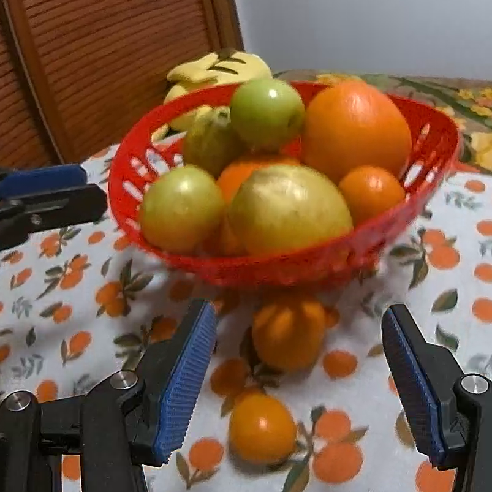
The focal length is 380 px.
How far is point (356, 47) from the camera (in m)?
2.028
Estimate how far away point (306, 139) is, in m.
0.260
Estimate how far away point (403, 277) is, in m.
0.263
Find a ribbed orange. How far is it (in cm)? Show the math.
Position in the image: (288, 335)
Endpoints: (254, 316), (323, 347)
Apparent span = √((323 - 254)² + (347 - 316)²) = 76 px
True span ≈ 4.2 cm
Distance from the camera = focal length · true span / apparent span = 380 · 4.2 / 76 = 21.0 cm
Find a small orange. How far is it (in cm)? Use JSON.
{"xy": [261, 428], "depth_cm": 16.1}
